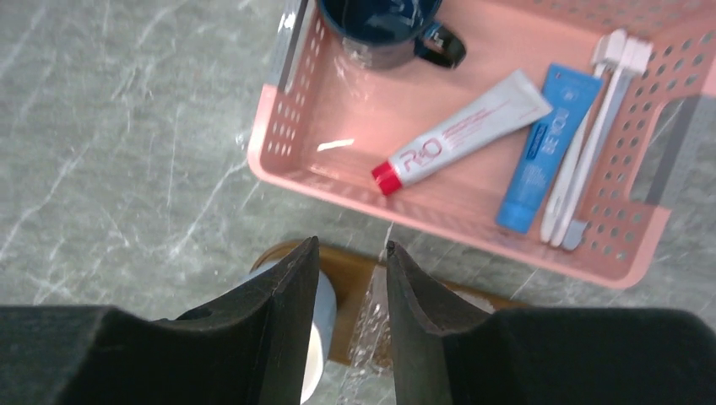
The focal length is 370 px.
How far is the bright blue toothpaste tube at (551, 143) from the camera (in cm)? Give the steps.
True size ≈ 14.9 cm
Edges: (520, 232), (577, 71)
Apparent size = √((577 - 520)² + (232 - 71)²) = 171 px
Depth = focal length · true size / apparent size = 370 · 14.9 / 171 = 32.2 cm
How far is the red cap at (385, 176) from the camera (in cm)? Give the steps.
True size ≈ 2.6 cm
Edges: (379, 166), (394, 191)
Apparent size = √((394 - 379)² + (191 - 166)²) = 29 px
Depth = focal length · true size / apparent size = 370 · 2.6 / 29 = 33.2 cm
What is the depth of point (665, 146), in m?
0.283
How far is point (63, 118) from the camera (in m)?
0.351
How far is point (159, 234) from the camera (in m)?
0.358
